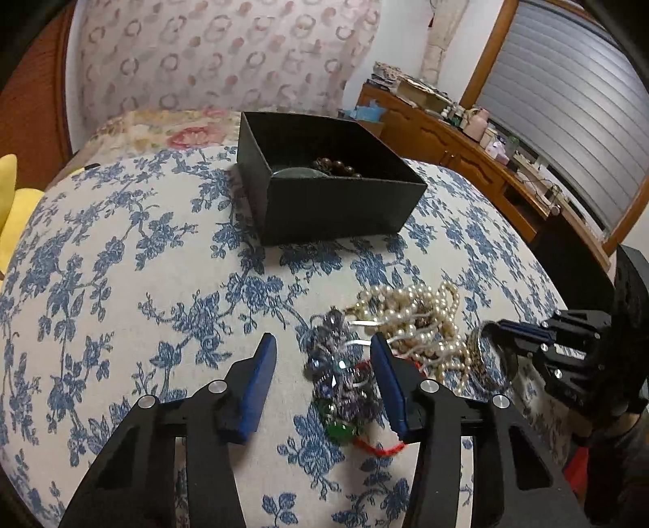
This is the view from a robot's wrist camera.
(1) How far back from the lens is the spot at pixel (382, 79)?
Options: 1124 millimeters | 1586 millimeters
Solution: 1586 millimeters
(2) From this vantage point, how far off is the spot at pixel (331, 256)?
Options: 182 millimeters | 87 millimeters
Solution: 182 millimeters
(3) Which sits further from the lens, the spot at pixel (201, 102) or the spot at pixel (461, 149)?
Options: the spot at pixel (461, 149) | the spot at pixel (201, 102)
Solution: the spot at pixel (201, 102)
